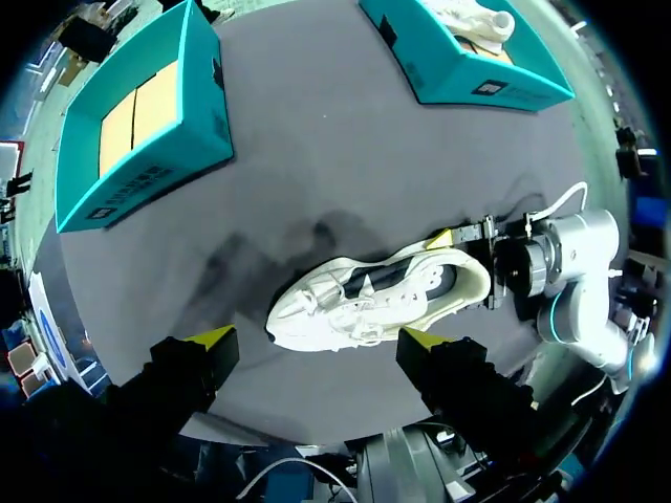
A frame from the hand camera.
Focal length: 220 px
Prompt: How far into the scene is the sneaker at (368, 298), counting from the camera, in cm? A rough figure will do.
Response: ~24 cm

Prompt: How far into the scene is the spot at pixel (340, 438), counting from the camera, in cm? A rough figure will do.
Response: ~37 cm

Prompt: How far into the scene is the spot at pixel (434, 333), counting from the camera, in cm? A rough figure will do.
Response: ~33 cm

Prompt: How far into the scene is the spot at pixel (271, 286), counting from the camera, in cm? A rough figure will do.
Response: ~32 cm

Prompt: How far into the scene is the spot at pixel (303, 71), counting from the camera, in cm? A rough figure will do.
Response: ~27 cm

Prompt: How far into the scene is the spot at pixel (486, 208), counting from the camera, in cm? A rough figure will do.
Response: ~30 cm

